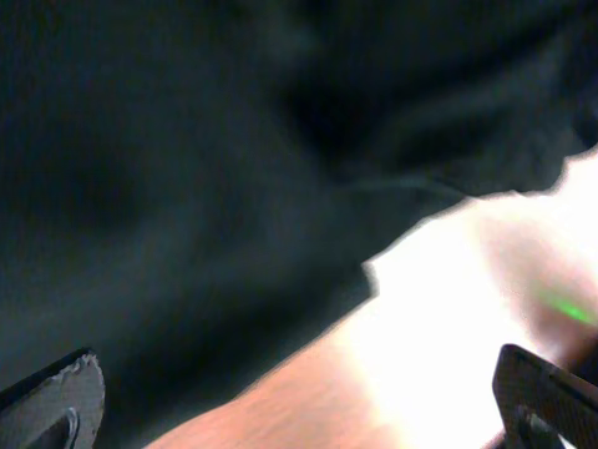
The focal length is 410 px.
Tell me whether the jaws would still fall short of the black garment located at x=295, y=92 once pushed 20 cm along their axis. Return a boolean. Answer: false
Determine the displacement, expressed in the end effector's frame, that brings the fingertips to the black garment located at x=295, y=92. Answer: 0.2 cm to the left, 4.8 cm up, 9.7 cm forward
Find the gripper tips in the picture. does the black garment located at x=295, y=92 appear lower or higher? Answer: higher
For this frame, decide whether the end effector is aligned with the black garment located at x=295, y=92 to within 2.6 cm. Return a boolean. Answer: false
